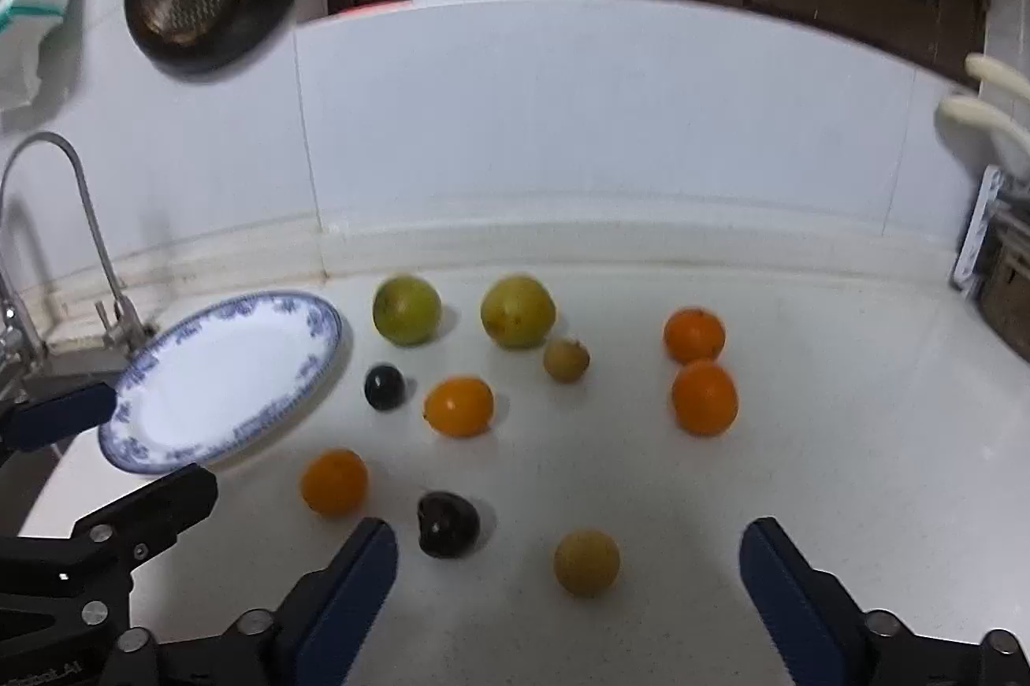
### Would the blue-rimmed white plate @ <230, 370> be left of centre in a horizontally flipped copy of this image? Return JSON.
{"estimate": "no"}

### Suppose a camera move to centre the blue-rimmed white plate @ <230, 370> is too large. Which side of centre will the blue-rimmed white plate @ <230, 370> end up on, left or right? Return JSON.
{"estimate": "right"}

